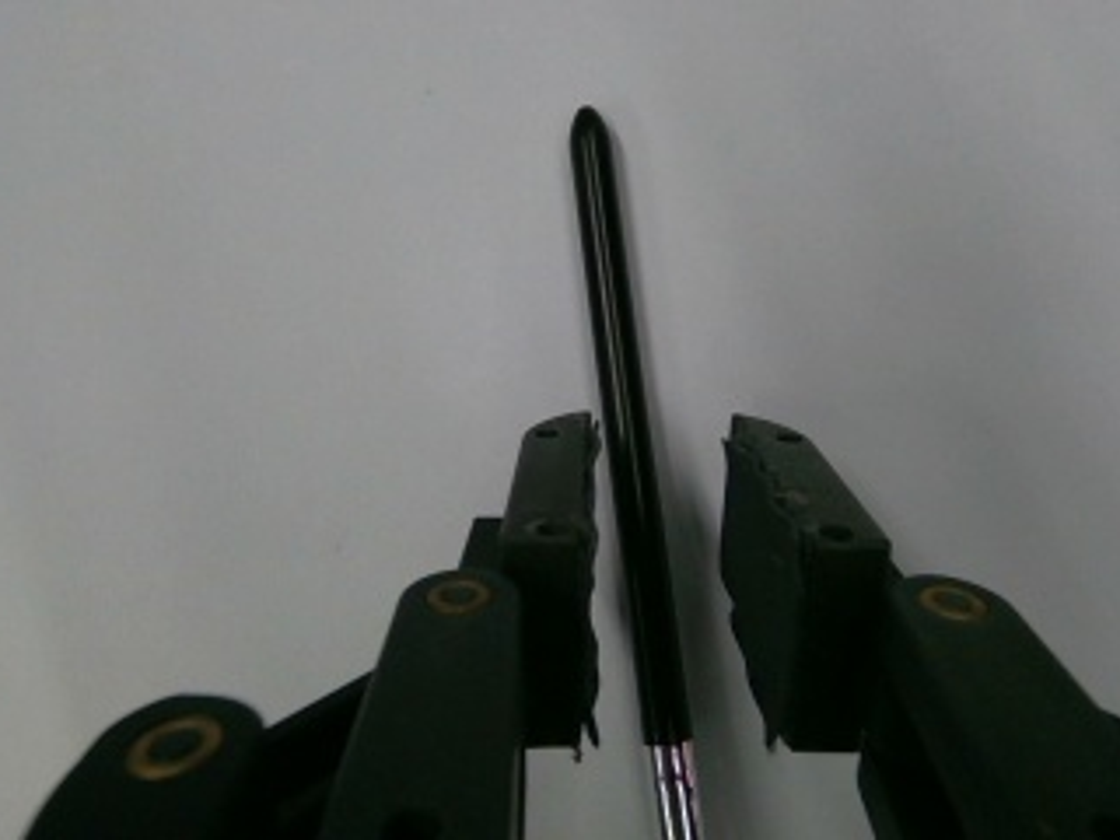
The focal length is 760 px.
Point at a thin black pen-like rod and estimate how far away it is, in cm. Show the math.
Pixel: (614, 320)
Endpoints: (587, 109), (668, 744)
Size in the image = sqrt((668 - 587)**2 + (744 - 109)**2) = 640 px
True size ~ 10.4 cm
Distance from the camera = focal length * true size / size in the image = 760 * 10.4 / 640 = 12.3 cm
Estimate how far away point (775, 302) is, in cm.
12.5
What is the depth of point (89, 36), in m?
0.14
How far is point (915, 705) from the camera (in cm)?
6.0
